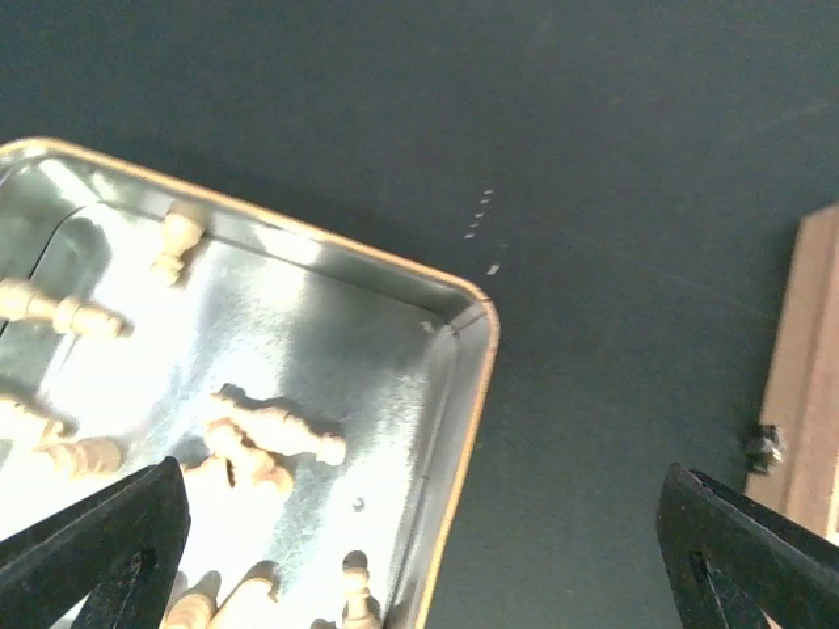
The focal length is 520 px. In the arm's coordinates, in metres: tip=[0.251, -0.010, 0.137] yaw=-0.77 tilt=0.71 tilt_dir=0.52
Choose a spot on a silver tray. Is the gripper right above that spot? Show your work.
Silver tray: at (290, 311)
Spot straight below the gripper: (356, 463)
Gap right in the image: about -0.031 m
Gap up in the image: about 0.065 m
Image right, in the arm's axes = (cos(yaw), sin(yaw)) = (cos(-0.77), sin(-0.77)) = (0.718, -0.696)
Image up, in the arm's axes = (-sin(yaw), cos(yaw)) = (0.696, 0.718)
Move = gap right * image right + gap up * image up = -0.031 * (0.718, -0.696) + 0.065 * (0.696, 0.718) = (0.023, 0.068) m
Target = tip + move = (0.251, -0.010) + (0.023, 0.068) = (0.274, 0.058) m
Length of the move = sqrt(0.023^2 + 0.068^2) = 0.072 m
Lined up (within 0.02 m)? 0.072 >= 0.02, so no
